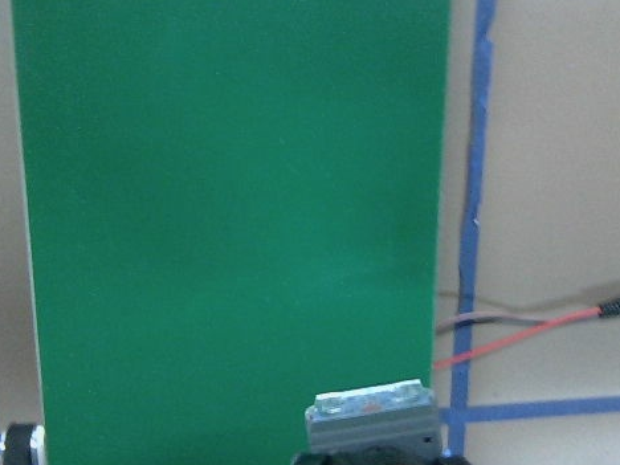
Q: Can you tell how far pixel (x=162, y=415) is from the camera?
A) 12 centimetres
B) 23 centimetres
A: B)
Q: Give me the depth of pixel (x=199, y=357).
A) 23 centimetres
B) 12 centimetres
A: A)
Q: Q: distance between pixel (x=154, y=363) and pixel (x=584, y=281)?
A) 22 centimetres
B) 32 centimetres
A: A)
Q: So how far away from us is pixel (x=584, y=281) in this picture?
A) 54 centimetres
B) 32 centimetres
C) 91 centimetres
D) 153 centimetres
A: B)
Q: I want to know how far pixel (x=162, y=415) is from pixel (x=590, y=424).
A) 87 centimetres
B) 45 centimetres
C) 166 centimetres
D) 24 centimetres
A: D)
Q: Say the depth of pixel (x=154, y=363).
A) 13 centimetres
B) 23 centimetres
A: B)
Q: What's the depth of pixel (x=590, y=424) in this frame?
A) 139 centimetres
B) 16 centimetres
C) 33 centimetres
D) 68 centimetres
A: C)
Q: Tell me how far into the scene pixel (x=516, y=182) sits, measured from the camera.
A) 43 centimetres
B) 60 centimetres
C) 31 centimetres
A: C)
